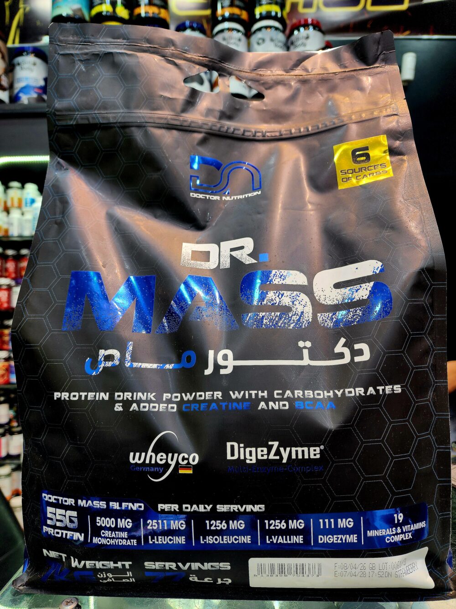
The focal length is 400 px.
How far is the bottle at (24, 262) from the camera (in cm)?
185.8
